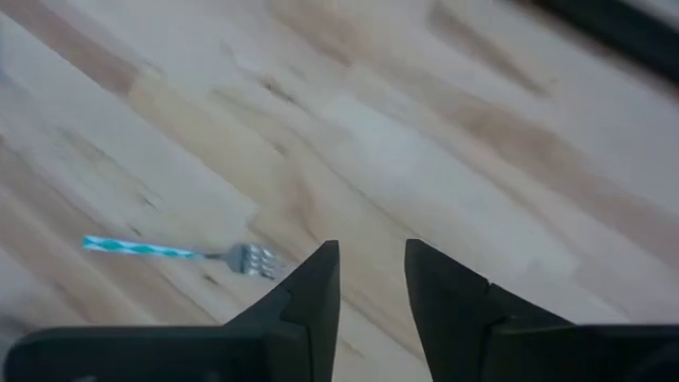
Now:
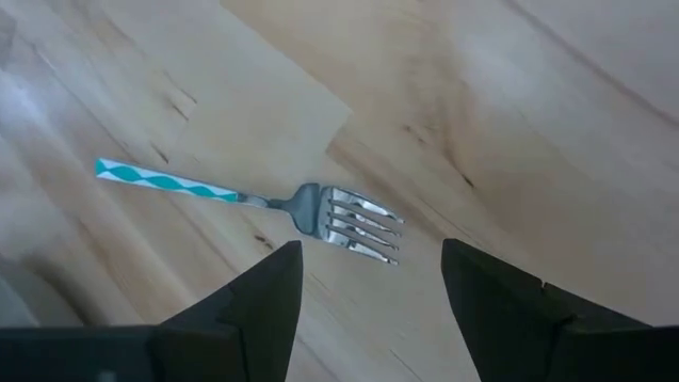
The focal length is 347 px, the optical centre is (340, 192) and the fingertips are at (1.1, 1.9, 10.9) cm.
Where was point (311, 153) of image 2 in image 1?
[236, 227]
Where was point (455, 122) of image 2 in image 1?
[305, 212]
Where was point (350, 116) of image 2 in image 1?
[256, 209]
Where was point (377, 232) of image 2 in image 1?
[272, 266]
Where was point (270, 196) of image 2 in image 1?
[212, 252]
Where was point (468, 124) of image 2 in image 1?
[311, 212]
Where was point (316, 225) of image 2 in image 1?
[242, 266]
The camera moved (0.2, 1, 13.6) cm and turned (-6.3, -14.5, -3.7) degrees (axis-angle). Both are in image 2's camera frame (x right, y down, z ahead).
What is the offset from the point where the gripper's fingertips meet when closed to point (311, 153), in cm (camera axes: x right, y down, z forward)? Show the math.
Same point in image 1: (236, 227)
Lens distortion: small
With the camera's turn undone = (236, 227) rotated by (6.3, 14.5, 3.7) degrees = (326, 184)
Disparity in y = 184 - 153 = 31 px
Pixels from centre = 184 - 192 = -8 px
Depth = (focal length · move down - pixels from centre · move ahead) / disparity = (347 · 1 - (-8) · 13.6) / 31 = (347 - (-108.8)) / 31 = 455.8 / 31 = 14.7 cm
Right of the camera = (x - centre x) · depth / focal length = (311 - 340) · 14.7 / 347 = -1.2 cm
Down from the camera = (y - centre y) · depth / focal length = (153 - 192) · 14.7 / 347 = -1.7 cm
Offset = (right, down, depth) - fingertips = (-1.2, -1.7, 14.7) - (1.1, 1.9, 10.9) = (-2.3, -3.6, 3.8) cm
Between the fingers? no
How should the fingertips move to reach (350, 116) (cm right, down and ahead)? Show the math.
Same point in image 1: (256, 209)
Lens distortion: small
With the camera's turn undone = (256, 209) rotated by (6.3, 14.5, 3.7) degrees = (346, 168)
Disparity in y = 168 - 116 = 52 px
Pixels from centre = 168 - 192 = -24 px
Depth = (focal length · move down - pixels from centre · move ahead) / disparity = (347 · 1 - (-24) · 13.6) / 52 = (347 - (-326.4)) / 52 = 673.4 / 52 = 12.9 cm
Right of the camera = (x - centre x) · depth / focal length = (350 - 340) · 12.9 / 347 = 0.4 cm
Down from the camera = (y - centre y) · depth / focal length = (116 - 192) · 12.9 / 347 = -2.8 cm
Offset = (right, down, depth) - fingertips = (0.4, -2.8, 12.9) - (1.1, 1.9, 10.9) = (-0.7, -4.7, 2.0) cm
Between the fingers? no
